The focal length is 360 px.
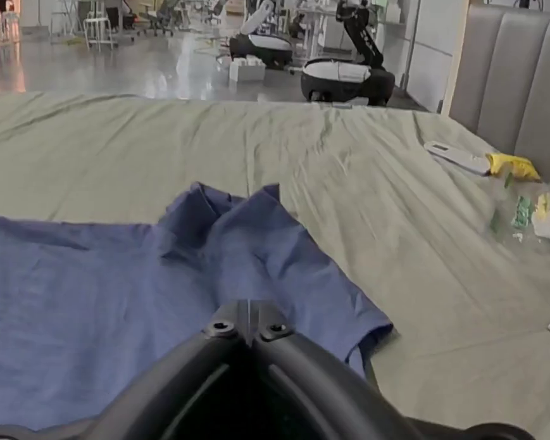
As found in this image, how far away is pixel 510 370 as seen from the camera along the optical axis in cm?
28.4

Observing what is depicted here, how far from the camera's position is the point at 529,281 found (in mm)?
387

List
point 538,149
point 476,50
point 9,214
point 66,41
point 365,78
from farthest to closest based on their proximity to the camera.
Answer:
point 66,41, point 365,78, point 476,50, point 538,149, point 9,214

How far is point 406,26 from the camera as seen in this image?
121.11 inches

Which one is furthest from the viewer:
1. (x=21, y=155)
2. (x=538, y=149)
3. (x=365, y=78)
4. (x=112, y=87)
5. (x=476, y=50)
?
(x=112, y=87)

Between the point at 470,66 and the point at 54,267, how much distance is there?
1025 millimetres

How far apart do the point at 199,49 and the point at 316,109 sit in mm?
4534

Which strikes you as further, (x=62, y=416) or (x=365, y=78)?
(x=365, y=78)

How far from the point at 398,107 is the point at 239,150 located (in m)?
2.580

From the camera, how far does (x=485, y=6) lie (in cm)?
73.8

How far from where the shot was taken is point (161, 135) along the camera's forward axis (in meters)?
0.652

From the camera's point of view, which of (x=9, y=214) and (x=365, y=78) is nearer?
(x=9, y=214)

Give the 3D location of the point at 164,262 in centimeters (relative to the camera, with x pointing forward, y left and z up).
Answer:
(34.3, 10.8, -4.4)

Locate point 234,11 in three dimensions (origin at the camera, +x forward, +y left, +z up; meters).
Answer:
(5.887, 0.731, 3.858)

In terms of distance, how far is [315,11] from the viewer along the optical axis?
129.81 inches

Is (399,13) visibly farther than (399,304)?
Yes

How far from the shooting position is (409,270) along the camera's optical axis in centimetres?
40.2

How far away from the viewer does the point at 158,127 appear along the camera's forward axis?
68.3 cm

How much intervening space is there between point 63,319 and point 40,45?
619.1cm

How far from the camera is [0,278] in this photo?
293 millimetres

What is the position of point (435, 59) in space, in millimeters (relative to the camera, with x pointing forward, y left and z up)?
(2519, -1323, 1238)

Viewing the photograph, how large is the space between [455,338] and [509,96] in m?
0.659

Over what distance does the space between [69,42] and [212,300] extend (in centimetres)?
612.4
